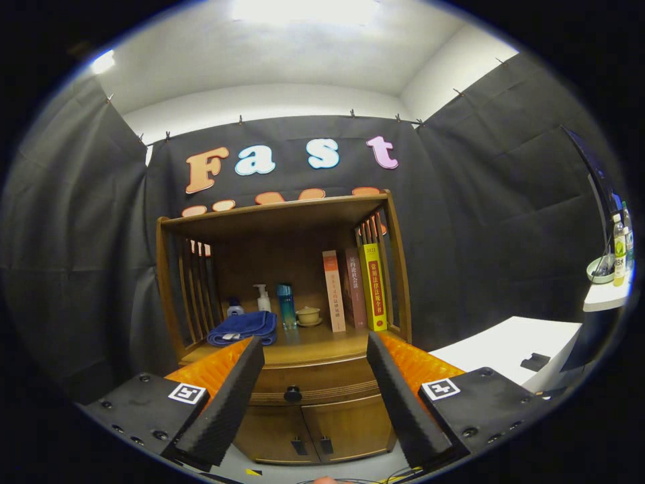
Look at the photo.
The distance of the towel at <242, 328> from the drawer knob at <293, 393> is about 27.3 cm.
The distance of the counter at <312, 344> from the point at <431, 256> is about 99.0 cm.
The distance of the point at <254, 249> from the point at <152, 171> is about 121.0 cm.
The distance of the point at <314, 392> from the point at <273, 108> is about 210.8 cm.
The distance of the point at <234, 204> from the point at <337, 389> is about 114.4 cm.
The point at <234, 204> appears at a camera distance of 117.7 cm.
